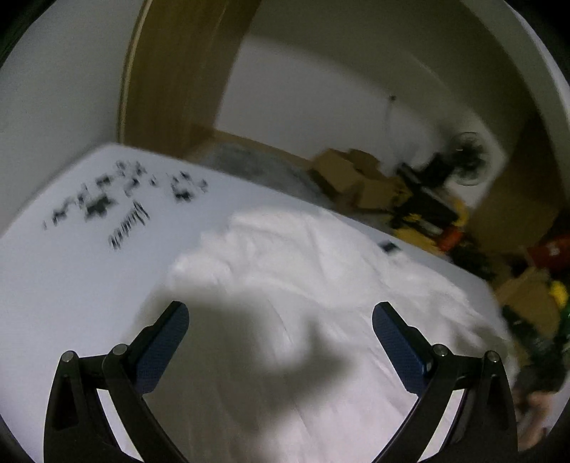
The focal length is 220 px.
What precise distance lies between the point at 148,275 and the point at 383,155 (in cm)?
172.4

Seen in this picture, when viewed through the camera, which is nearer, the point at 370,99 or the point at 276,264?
the point at 276,264

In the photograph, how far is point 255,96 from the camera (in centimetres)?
127.0

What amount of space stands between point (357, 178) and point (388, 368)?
1019 millimetres

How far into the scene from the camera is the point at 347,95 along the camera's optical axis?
1209mm

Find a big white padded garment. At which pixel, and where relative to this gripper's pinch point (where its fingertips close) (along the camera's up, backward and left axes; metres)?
(306, 285), offset (-0.020, -0.128, -0.030)

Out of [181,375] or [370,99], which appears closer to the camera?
[181,375]

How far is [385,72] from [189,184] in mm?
1545

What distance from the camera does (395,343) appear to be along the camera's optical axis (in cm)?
7.7

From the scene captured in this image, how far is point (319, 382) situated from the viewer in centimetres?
17.8

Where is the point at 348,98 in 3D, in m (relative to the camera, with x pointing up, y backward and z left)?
(0.980, -1.227, -0.462)

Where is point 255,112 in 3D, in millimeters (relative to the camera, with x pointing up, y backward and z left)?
(905, -1349, 187)

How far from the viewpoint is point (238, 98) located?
1279mm

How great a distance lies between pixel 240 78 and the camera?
3.854 feet

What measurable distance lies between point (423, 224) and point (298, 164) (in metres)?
1.019

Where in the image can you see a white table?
(64, 278)

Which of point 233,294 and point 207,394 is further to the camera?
point 233,294

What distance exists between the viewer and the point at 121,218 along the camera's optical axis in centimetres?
24.2

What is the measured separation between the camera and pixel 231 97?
1274 millimetres
